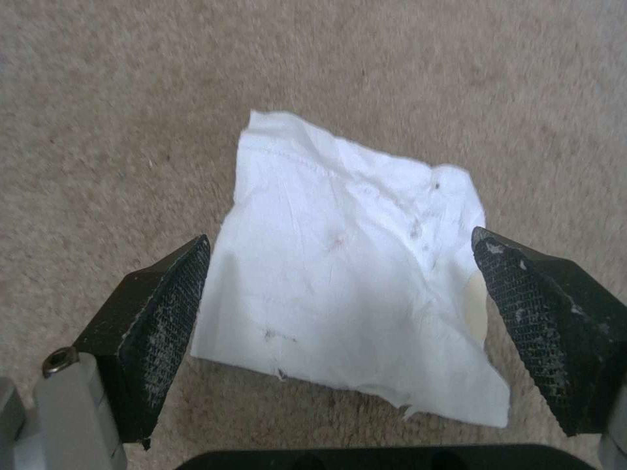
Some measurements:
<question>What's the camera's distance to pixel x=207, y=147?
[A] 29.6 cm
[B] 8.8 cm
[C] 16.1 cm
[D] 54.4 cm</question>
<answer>C</answer>
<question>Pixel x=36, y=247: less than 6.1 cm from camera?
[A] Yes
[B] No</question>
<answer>B</answer>
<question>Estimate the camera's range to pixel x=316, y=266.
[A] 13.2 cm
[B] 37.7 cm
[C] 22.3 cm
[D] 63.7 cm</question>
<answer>A</answer>
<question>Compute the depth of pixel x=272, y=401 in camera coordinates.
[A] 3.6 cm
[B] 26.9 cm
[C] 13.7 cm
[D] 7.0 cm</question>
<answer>C</answer>
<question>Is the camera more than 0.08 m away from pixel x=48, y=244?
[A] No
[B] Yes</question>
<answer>B</answer>
